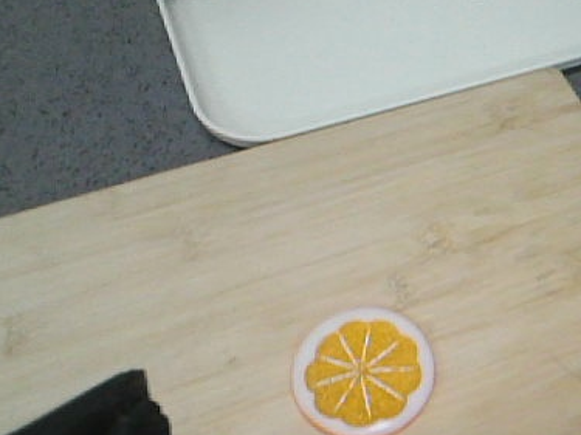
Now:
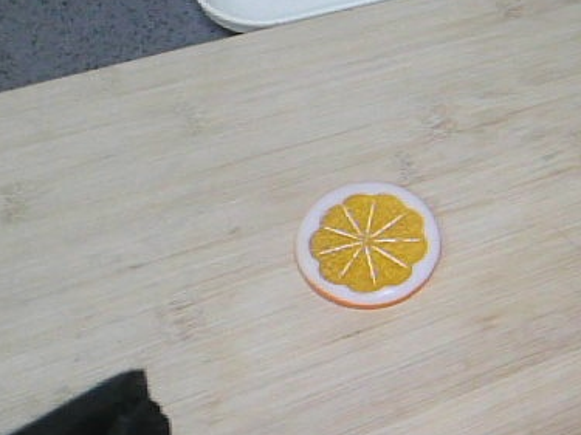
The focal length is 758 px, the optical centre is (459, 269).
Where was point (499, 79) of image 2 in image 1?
[493, 193]
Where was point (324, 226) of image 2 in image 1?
[320, 356]
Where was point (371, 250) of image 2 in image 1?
[366, 380]
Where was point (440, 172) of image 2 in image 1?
[435, 293]
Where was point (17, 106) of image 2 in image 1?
[20, 231]
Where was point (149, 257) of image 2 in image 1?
hidden
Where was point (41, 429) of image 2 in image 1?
on the gripper
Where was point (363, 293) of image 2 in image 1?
[358, 426]
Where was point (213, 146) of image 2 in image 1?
[211, 270]
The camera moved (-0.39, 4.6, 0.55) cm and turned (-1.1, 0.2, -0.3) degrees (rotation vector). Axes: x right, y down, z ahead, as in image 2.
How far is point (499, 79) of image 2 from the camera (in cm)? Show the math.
In image 1: (493, 193)
Lens distortion: small
Corrected for the turn = (493, 193) rotated by (1.1, -0.2, 0.3) degrees = (491, 178)
Parallax in y = 178 - 79 = 99 px
Pixels from centre = 178 - 269 = -91 px
Depth = (focal length · move down - pixels from centre · move ahead) / parallax = (758 · 4.6 - (-91) · 0.55) / 99 = (3486.8 - (-50.05)) / 99 = 3536.85 / 99 = 35.7 cm
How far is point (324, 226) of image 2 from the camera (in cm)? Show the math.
In image 1: (320, 356)
Lens distortion: small
Corrected for the turn = (320, 356) rotated by (1.1, -0.2, 0.3) degrees = (317, 341)
Parallax in y = 341 - 226 = 115 px
Pixels from centre = 341 - 269 = 72 px
Depth = (focal length · move down - pixels from centre · move ahead) / parallax = (758 · 4.6 - 72 · 0.55) / 115 = (3486.8 - 39.6) / 115 = 3447.2 / 115 = 30.0 cm
